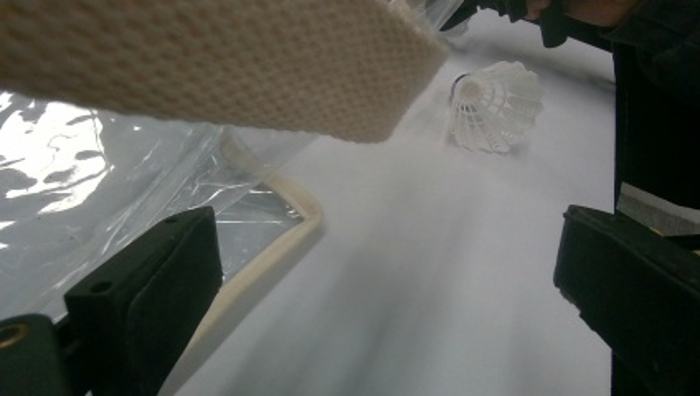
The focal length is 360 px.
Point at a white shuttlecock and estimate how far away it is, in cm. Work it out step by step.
Location: (497, 94)
Edges: (450, 104), (541, 109)
Size in pixels = sqrt((541 - 450)^2 + (109 - 104)^2) = 91 px
Physical size: about 7.1 cm
Distance from the camera = focal length * physical size / size in pixels = 360 * 7.1 / 91 = 28.1 cm
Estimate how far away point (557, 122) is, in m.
0.316
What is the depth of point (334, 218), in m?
0.187
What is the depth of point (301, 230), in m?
0.165
